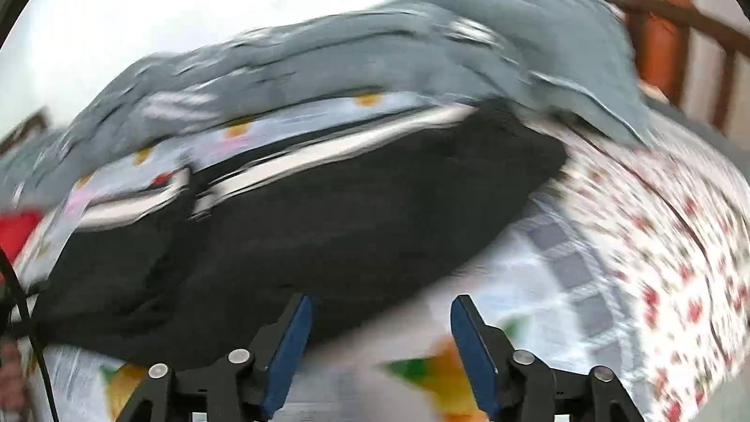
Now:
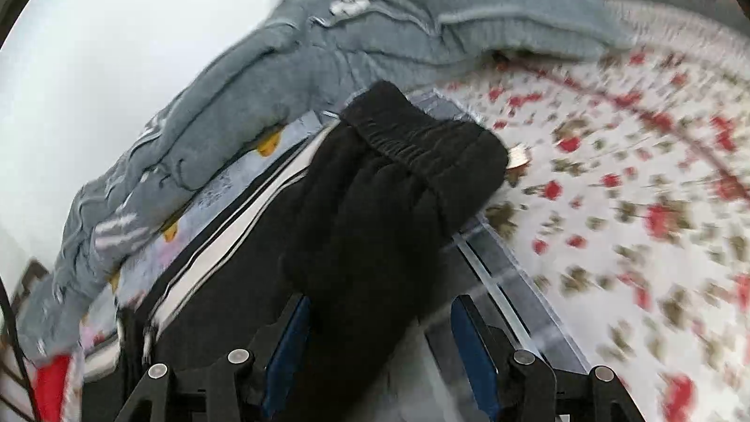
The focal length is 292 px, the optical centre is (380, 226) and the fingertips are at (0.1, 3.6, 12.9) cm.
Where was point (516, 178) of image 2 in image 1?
[563, 180]
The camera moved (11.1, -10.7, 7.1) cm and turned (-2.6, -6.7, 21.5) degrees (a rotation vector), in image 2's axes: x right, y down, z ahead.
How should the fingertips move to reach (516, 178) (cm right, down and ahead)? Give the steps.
In image 1: (563, 180)
Lens distortion: too large to triangulate
Depth: about 17.0 cm
Right of the camera: about 8.6 cm
Down from the camera: about -3.0 cm
Offset = (right, down, depth) - fingertips = (8.6, -3.0, 17.0) - (0.1, 3.6, 12.9) = (8.5, -6.6, 4.1) cm
Between the fingers? no
